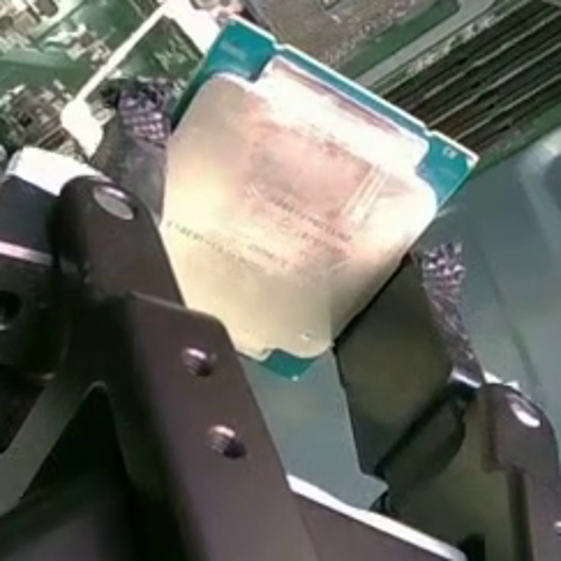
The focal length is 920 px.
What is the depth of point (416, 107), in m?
0.315
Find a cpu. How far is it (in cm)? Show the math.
Position in the image: (301, 204)
Opposite edges: (166, 138), (390, 272)
Size in the image = √((390 - 166)² + (272 - 138)²) = 261 px
Real size ≈ 4.2 cm
Depth = focal length · real size / size in the image = 920 · 4.2 / 261 = 14.8 cm
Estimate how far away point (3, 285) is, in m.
0.103
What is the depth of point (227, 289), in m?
0.151
